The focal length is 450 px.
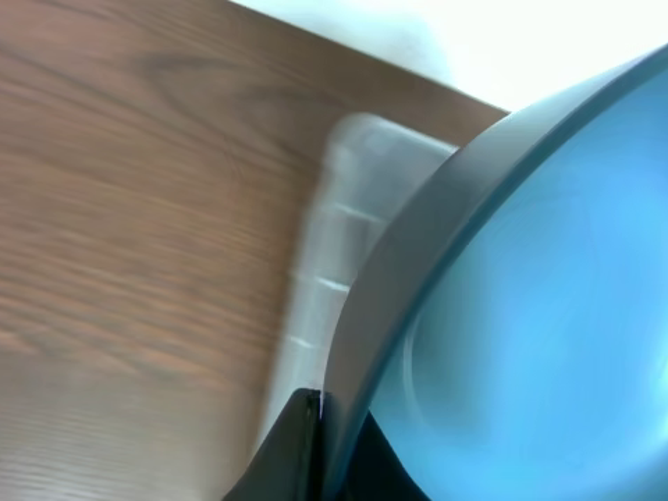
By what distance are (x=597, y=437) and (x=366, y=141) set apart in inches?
13.85

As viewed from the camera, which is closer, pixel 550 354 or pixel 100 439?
pixel 550 354

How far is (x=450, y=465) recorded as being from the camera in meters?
0.134

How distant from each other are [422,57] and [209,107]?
0.729ft

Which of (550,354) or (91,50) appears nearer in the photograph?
(550,354)

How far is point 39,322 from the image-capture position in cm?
32.6

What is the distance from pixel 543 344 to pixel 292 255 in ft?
0.946

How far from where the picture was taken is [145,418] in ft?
1.109

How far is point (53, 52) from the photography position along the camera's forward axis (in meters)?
0.368

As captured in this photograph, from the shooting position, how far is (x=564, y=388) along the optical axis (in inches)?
5.52

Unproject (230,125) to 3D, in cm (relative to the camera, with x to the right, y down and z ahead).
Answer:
(-9.5, -11.3, 40.7)

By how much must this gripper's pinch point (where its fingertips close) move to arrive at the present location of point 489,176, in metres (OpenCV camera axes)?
(0.027, -0.045, -0.028)

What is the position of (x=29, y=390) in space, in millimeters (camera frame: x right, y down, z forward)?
(-221, 102, 316)

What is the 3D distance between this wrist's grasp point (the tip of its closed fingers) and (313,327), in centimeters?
30.2

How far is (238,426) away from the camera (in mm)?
360

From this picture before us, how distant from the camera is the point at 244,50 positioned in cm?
42.7

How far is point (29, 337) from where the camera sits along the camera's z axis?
0.323 metres

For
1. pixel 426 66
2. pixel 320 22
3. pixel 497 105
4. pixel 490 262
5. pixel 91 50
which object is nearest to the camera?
pixel 490 262

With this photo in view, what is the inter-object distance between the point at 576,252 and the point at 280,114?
0.348 metres

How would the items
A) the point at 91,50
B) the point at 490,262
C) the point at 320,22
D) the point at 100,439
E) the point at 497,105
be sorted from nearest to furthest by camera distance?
the point at 490,262
the point at 100,439
the point at 91,50
the point at 320,22
the point at 497,105

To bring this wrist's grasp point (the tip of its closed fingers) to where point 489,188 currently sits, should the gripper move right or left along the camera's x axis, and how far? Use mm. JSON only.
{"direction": "right", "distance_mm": 26}

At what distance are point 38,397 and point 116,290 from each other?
9.3cm

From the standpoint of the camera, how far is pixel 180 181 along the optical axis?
1.255 feet

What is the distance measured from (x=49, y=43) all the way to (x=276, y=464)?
43.5cm

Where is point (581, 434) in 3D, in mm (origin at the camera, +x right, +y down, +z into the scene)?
(79, 59, 147)

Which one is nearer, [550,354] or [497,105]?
[550,354]

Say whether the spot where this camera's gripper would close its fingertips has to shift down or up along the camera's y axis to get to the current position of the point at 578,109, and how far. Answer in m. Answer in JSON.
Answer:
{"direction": "up", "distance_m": 0.053}
